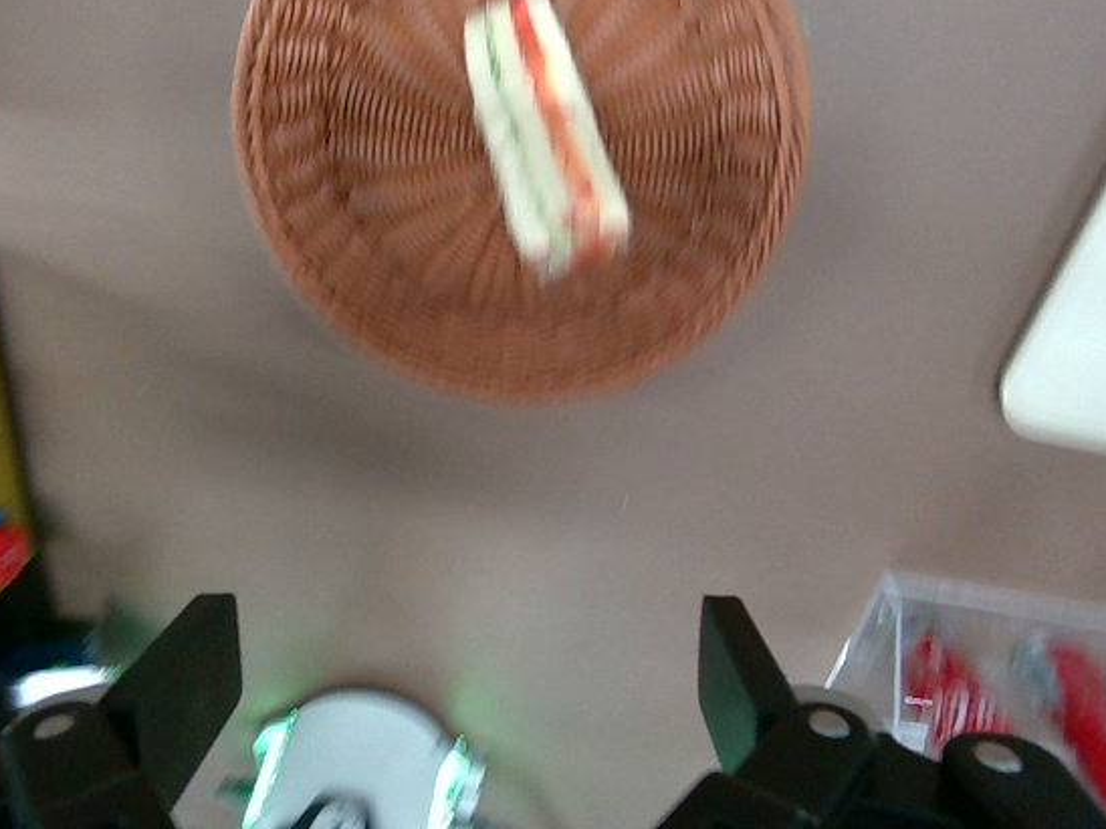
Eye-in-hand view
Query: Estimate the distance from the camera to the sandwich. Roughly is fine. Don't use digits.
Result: thirty-six centimetres
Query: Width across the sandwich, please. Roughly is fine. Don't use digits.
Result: five centimetres
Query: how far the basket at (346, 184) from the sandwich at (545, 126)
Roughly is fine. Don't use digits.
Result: fifteen centimetres
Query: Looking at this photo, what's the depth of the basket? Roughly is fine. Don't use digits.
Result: forty-six centimetres
